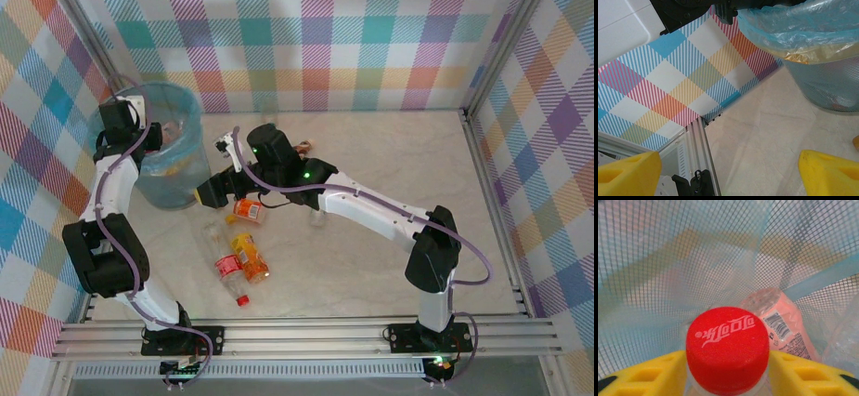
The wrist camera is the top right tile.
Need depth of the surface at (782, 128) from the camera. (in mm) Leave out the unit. 407
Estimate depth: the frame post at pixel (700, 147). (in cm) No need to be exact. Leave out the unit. 54
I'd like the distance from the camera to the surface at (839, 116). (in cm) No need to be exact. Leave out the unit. 34
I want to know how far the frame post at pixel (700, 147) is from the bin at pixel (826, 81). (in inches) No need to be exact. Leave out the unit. 17
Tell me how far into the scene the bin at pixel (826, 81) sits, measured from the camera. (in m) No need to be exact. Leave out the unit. 0.27
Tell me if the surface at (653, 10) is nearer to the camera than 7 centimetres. no
